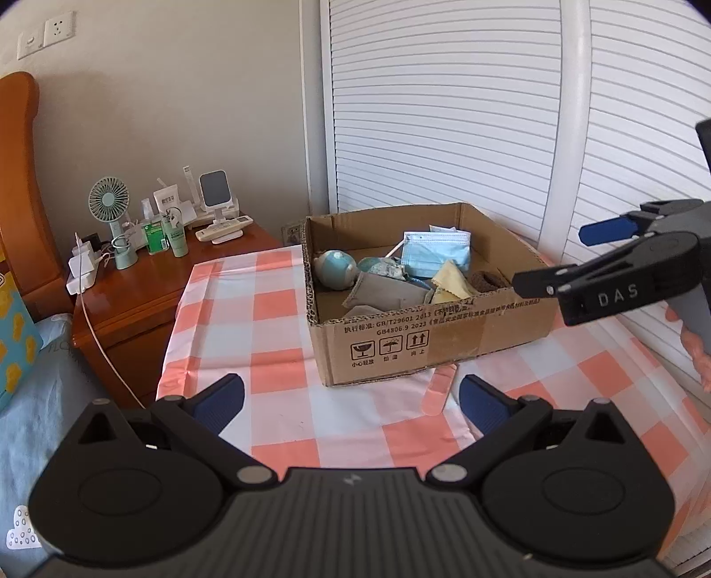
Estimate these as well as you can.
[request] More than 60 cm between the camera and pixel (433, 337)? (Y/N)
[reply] N
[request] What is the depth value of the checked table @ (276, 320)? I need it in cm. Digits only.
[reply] 38
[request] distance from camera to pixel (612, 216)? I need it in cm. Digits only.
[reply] 38
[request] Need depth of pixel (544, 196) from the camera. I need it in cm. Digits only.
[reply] 51
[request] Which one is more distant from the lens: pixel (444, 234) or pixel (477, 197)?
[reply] pixel (477, 197)
